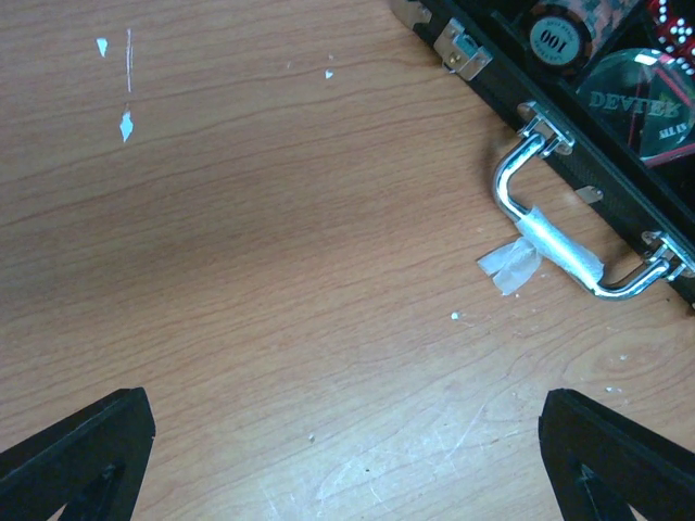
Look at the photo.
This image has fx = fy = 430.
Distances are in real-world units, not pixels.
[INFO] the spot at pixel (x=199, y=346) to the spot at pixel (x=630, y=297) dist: 22.2 cm
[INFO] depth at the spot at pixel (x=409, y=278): 21.8 cm
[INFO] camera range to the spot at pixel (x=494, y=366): 22.4 cm
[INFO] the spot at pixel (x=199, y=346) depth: 19.7 cm
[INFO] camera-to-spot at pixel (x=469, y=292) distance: 22.3 cm
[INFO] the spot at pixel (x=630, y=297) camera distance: 22.4 cm
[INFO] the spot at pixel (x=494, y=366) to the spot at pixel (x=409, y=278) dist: 6.6 cm
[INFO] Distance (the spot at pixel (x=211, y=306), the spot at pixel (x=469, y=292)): 13.1 cm
